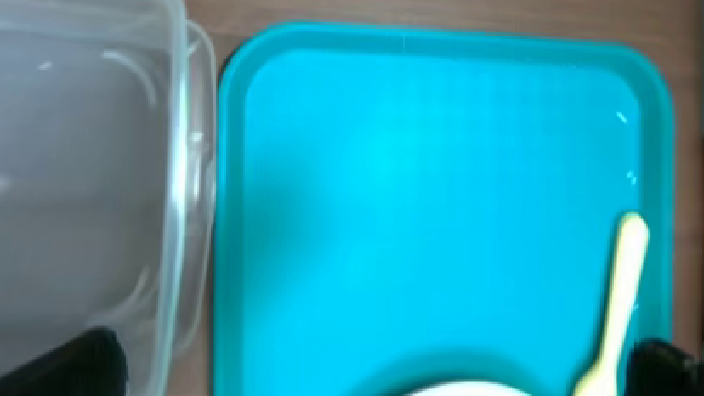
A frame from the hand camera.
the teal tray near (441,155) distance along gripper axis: 0.25 m
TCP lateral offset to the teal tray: right by 0.04 m
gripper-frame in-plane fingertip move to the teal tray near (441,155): right by 0.04 m, then down by 0.08 m
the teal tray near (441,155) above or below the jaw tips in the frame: above
